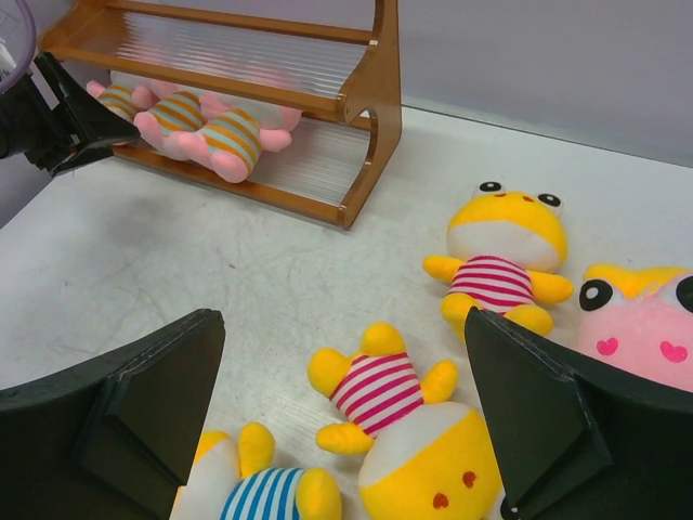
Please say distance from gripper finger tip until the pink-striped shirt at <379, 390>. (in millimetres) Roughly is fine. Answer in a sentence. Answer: Distance is 238 millimetres.
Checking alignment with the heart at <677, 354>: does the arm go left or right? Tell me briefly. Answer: Going by the photo, right.
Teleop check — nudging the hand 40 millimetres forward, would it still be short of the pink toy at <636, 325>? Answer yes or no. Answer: yes
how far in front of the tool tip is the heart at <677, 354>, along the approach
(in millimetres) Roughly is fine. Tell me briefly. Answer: About 50 millimetres, forward only.
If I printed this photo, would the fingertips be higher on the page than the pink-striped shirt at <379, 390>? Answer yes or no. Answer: Yes.
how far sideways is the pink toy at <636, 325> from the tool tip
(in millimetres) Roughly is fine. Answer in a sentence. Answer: It's 210 millimetres to the right.
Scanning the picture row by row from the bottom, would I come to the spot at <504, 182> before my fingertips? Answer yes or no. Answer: No.
